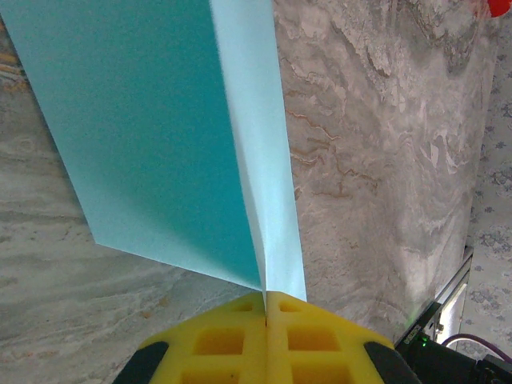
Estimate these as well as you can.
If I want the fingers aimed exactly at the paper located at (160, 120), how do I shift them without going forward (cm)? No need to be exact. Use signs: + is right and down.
(-2, -6)
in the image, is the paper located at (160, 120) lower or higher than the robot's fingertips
higher
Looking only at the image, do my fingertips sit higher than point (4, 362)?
yes
